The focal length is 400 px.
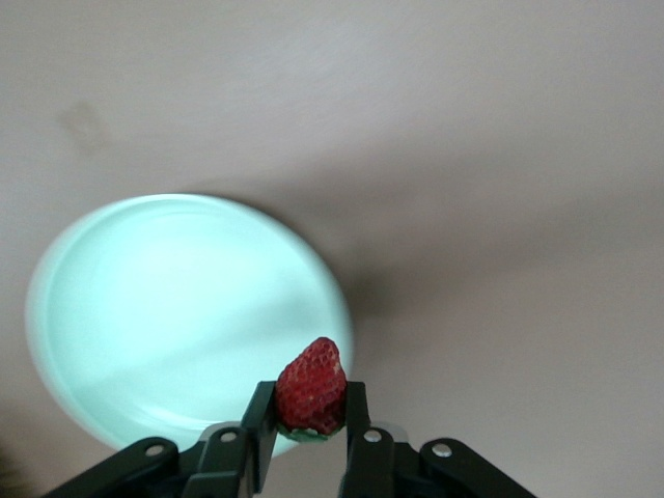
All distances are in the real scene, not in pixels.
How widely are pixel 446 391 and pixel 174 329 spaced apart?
0.659ft

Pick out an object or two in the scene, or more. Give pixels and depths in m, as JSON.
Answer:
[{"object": "red strawberry", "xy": [311, 386], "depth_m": 0.144}, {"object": "pale mint-green plate", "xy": [166, 311], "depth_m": 0.273}]

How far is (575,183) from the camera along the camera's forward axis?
0.253 metres

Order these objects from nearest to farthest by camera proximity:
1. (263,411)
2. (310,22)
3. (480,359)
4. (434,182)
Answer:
1. (263,411)
2. (310,22)
3. (434,182)
4. (480,359)

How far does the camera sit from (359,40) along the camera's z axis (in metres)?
0.230

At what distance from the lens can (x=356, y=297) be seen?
0.903 feet

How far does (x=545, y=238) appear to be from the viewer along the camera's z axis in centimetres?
26.3

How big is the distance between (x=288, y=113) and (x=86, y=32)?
0.407 feet

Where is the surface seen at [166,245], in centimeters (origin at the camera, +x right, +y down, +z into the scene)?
(-10.9, -0.5, 26.0)

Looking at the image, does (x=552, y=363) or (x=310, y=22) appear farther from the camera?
(x=552, y=363)

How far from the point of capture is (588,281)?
0.892 ft

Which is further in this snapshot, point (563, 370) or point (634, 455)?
point (634, 455)

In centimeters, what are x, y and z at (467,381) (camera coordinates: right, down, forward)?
(9.7, 9.4, 29.5)

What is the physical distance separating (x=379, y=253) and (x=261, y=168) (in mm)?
93

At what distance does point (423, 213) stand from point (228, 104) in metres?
0.138

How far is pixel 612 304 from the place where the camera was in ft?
0.907

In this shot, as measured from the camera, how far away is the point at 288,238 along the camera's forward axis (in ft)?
0.795

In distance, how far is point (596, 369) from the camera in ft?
0.956
